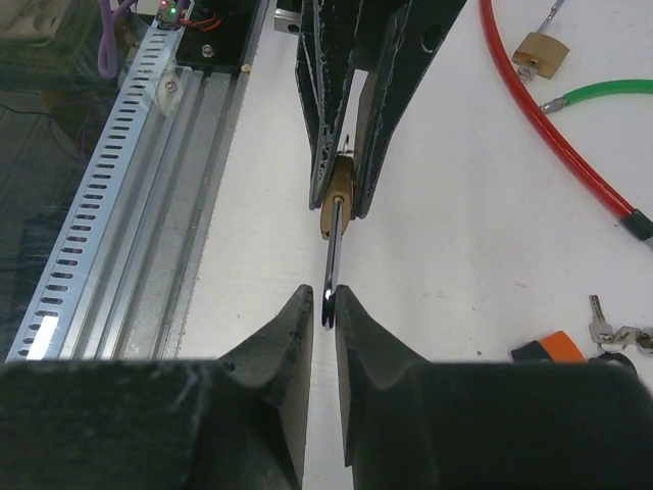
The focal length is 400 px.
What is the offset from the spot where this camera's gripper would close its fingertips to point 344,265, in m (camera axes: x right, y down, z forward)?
(0.015, -0.002, 0.184)

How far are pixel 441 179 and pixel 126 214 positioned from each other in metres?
0.29

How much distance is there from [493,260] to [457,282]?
0.04m

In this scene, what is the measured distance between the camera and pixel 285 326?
0.10 meters

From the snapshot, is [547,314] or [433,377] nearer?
[433,377]

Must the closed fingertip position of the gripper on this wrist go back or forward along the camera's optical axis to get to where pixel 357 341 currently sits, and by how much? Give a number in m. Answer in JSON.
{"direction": "back", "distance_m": 0.058}

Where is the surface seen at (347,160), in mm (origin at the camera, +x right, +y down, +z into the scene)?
(9, -39, 179)

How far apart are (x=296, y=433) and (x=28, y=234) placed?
1.206ft

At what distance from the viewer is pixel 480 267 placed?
33.6cm

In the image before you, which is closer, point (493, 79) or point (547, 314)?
point (547, 314)

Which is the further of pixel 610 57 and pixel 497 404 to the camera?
pixel 610 57

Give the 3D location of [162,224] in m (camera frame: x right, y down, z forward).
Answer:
(-0.146, -0.021, 0.348)

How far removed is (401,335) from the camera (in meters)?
0.31

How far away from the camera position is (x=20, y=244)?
336 millimetres

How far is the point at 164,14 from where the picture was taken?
0.45m

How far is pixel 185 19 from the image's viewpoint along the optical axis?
1.455 feet

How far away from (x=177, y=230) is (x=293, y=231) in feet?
0.33

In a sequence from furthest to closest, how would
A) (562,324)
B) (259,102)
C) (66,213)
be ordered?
(259,102)
(66,213)
(562,324)

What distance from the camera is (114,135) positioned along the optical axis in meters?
0.38

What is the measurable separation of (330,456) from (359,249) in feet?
0.53

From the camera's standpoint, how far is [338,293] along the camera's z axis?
13.5 centimetres

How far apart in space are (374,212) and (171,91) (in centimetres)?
24.6

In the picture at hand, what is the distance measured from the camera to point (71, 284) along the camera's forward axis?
0.32m

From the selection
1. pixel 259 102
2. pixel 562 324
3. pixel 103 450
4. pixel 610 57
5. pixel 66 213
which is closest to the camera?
pixel 103 450

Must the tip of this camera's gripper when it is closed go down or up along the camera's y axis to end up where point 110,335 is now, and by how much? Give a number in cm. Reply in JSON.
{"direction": "down", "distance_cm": 5.1}

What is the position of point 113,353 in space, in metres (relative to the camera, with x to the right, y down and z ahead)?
(-0.165, 0.082, 0.304)

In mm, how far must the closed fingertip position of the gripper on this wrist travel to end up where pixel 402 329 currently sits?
182
